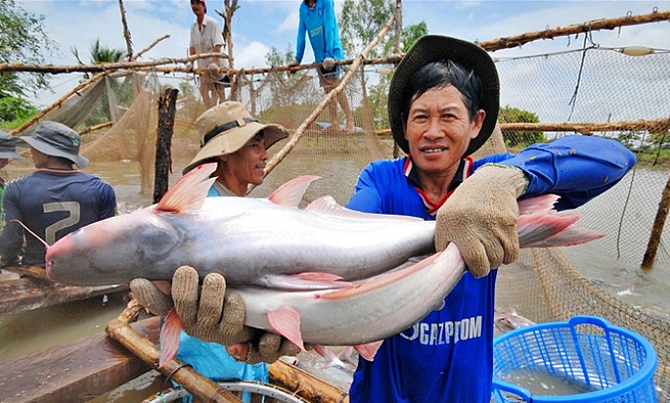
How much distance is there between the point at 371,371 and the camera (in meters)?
1.75

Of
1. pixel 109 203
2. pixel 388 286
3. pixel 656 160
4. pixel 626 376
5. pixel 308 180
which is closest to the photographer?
pixel 388 286

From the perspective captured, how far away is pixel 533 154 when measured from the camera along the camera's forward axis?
1467mm

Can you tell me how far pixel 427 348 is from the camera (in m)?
1.63

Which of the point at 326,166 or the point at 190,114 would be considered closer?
the point at 326,166

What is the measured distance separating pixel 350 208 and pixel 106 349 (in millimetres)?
2780

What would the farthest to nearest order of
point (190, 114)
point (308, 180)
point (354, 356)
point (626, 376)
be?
point (190, 114) → point (354, 356) → point (626, 376) → point (308, 180)

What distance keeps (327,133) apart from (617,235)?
543 centimetres

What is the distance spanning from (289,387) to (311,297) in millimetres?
2019

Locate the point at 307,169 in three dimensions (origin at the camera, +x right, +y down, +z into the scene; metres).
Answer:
(-0.39, -0.45, 5.40)

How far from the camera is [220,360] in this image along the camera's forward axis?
8.97 feet

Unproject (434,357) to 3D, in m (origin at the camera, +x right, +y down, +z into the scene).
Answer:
(0.43, 0.67, 1.64)

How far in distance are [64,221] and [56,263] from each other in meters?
3.70

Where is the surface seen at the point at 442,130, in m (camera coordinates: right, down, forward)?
(0.44, -0.29, 1.55)

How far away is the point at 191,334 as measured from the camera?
1355mm

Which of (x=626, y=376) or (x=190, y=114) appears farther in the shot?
(x=190, y=114)

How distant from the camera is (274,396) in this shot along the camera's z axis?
8.88 feet

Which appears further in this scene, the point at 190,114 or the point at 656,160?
the point at 190,114

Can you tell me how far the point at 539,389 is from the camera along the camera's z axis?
3.08 metres

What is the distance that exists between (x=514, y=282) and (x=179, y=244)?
13.5 ft

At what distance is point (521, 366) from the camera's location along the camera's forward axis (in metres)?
3.12

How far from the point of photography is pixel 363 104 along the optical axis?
503 cm
